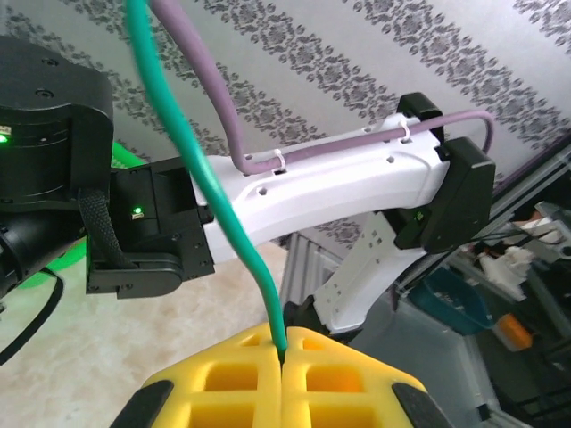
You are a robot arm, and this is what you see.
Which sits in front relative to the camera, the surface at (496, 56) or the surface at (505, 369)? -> The surface at (496, 56).
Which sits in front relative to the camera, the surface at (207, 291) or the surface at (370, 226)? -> The surface at (370, 226).
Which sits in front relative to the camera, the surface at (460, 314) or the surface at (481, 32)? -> The surface at (481, 32).
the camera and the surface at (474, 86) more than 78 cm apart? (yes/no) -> No.
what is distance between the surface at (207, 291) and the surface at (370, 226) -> 31.9 cm.
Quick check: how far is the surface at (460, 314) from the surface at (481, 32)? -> 64.0 cm.
